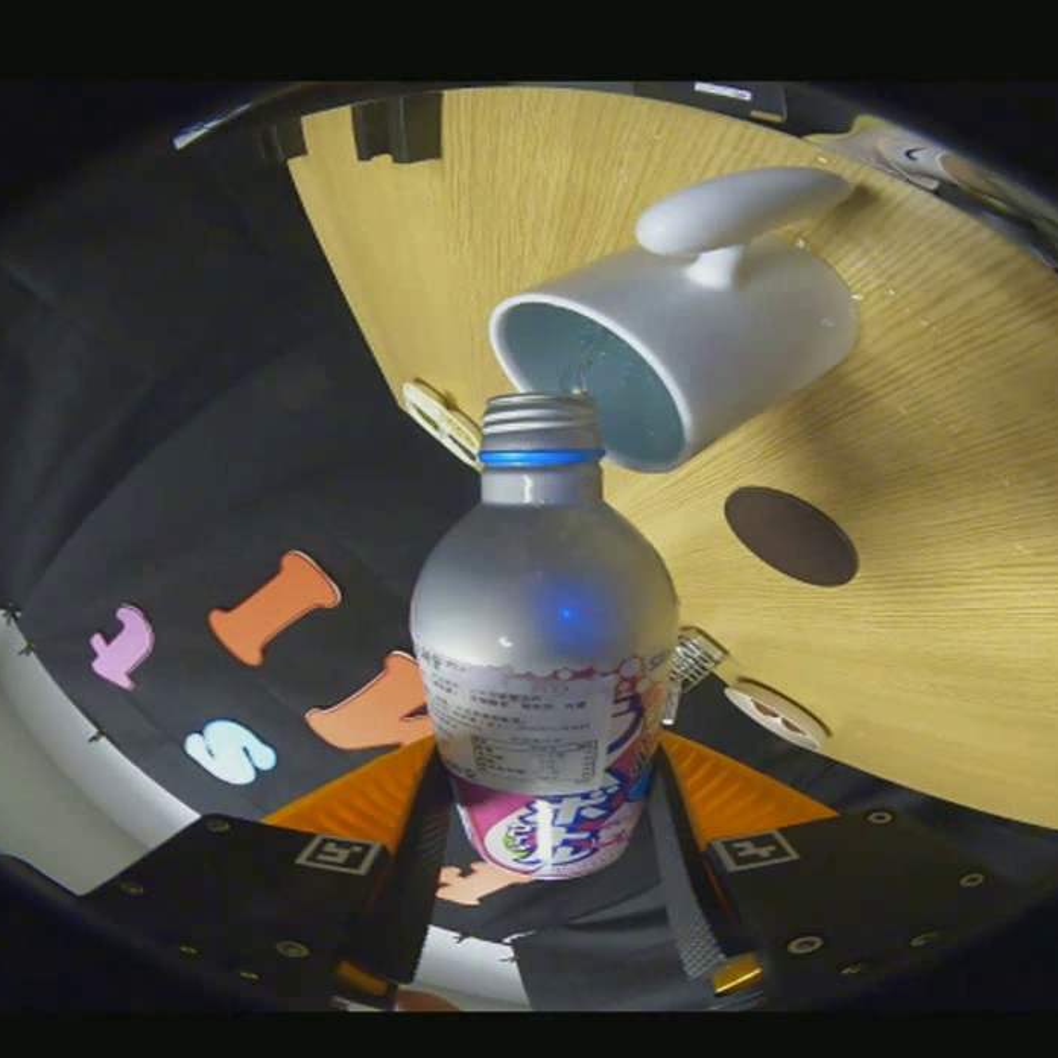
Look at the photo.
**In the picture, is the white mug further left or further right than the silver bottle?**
Right

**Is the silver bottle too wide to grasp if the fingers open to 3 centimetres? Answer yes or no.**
Yes

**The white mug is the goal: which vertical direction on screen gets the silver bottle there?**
Up

